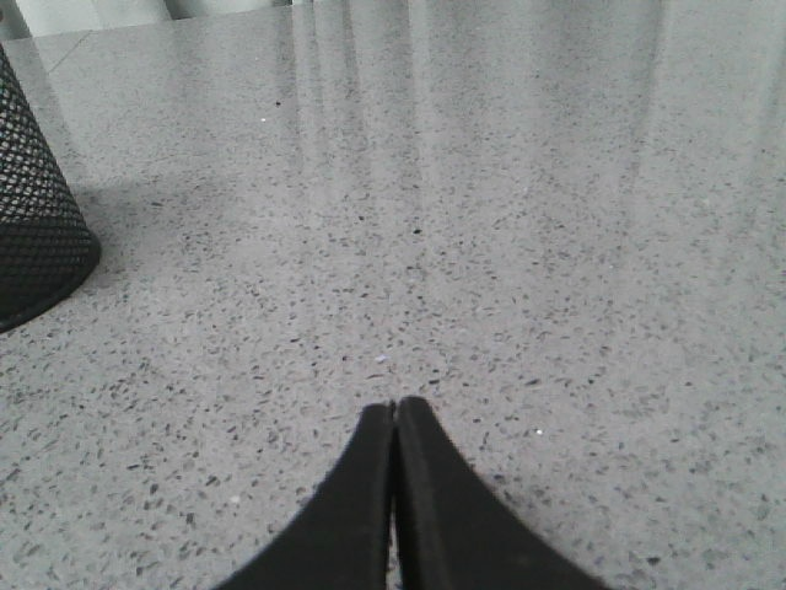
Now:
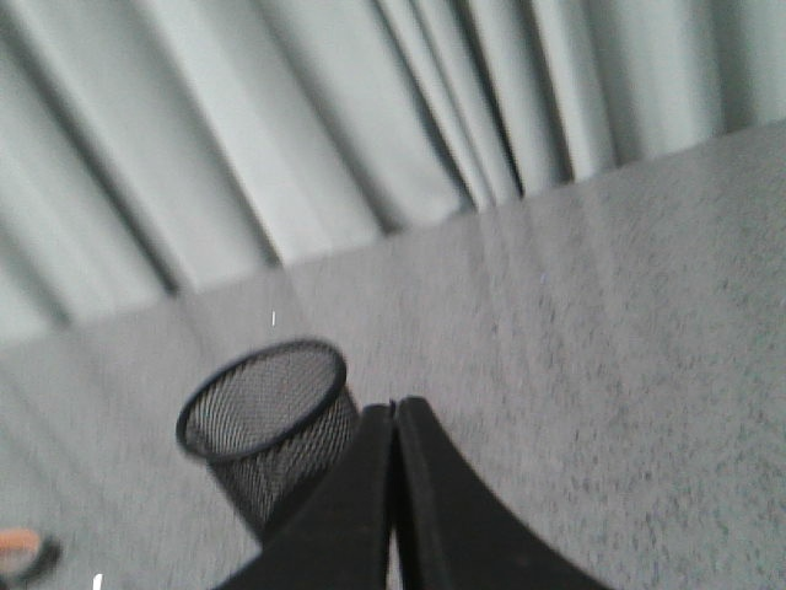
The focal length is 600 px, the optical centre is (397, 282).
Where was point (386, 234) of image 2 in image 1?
[178, 20]
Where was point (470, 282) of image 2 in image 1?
[265, 61]
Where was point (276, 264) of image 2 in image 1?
[27, 37]
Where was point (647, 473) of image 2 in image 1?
[418, 223]
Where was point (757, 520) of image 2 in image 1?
[527, 261]
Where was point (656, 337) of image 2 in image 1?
[457, 113]
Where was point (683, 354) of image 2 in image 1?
[482, 127]
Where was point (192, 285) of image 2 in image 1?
out of view
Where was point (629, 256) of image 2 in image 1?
[446, 50]
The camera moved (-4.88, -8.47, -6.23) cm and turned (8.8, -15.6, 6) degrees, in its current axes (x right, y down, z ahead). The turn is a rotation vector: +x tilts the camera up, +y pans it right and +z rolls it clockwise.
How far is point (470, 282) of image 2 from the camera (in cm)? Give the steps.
Same point in image 1: (265, 61)
Lens distortion: small
Without the rotation = (265, 61) rotated by (-8.8, 15.6, -6) degrees = (416, 171)
Shift in y = 171 - 282 = -111 px
Pixels from centre = 171 - 282 = -111 px
Depth = (focal length · move down - pixels from centre · move ahead) / shift = (600 · (-8.47) - (-111) · (-6.23)) / (-111) = (-5082 - 691.53) / (-111) = -5773.53 / (-111) = 52.0 cm
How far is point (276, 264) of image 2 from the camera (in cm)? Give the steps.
Same point in image 1: (27, 37)
Lens distortion: small
Without the rotation = (27, 37) rotated by (-8.8, 15.6, -6) degrees = (219, 186)
Shift in y = 186 - 264 = -78 px
Pixels from centre = 186 - 282 = -96 px
Depth = (focal length · move down - pixels from centre · move ahead) / shift = (600 · (-8.47) - (-96) · (-6.23)) / (-78) = (-5082 - 598.08) / (-78) = -5680.08 / (-78) = 72.8 cm
